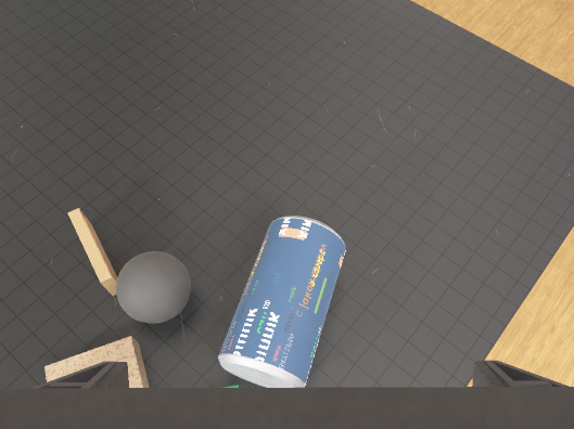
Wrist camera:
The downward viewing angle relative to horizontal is 60°.
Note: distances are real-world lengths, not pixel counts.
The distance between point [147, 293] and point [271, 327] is 98mm.
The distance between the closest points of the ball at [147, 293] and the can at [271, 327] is 42mm.
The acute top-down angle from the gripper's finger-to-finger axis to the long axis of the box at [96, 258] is 58°.
